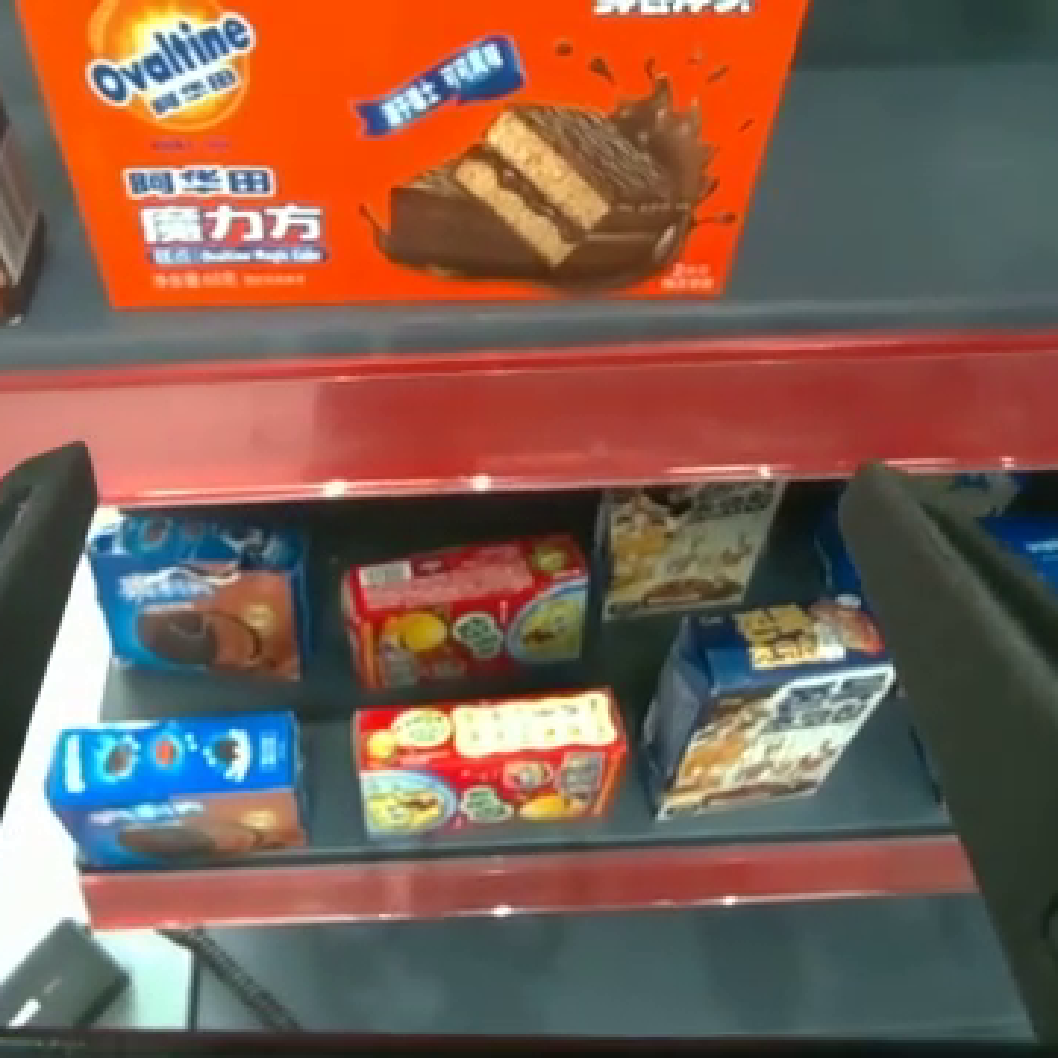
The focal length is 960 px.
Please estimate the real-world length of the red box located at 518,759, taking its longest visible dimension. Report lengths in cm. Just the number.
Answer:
15.0
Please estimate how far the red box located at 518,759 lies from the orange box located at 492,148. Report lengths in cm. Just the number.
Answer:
38.3
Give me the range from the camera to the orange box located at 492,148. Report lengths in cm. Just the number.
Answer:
23.2
